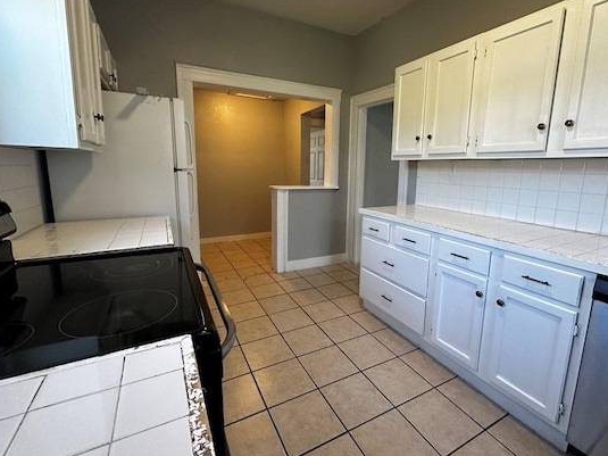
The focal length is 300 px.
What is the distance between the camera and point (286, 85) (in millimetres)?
3085

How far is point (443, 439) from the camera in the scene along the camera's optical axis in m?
1.42

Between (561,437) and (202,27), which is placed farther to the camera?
(202,27)

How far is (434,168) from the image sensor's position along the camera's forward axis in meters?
2.46

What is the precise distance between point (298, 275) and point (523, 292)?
7.65 ft

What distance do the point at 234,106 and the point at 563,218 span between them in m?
4.34

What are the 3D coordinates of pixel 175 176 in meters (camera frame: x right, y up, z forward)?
(-0.97, 0.40, 2.32)

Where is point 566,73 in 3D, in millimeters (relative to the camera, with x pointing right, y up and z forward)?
(1301, 765, 1354)

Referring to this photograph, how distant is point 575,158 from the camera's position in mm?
1500

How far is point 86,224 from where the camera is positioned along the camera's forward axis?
1.95 m

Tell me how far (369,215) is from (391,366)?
107 centimetres

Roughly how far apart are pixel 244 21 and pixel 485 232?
283 cm

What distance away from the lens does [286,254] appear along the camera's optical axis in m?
3.50

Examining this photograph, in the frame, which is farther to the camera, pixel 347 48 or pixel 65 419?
pixel 347 48

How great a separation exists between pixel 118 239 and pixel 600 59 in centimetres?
246

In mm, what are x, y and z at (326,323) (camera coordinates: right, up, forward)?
(193, -755, 2414)

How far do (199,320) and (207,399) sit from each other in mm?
199

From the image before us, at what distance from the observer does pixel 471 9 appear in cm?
206

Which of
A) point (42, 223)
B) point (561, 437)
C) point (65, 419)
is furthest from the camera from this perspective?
point (42, 223)

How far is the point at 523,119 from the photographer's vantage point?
155cm

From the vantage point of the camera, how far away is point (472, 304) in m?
1.62

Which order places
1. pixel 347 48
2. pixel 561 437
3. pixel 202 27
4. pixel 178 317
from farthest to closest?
pixel 347 48 > pixel 202 27 > pixel 561 437 > pixel 178 317

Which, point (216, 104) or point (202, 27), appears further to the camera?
point (216, 104)
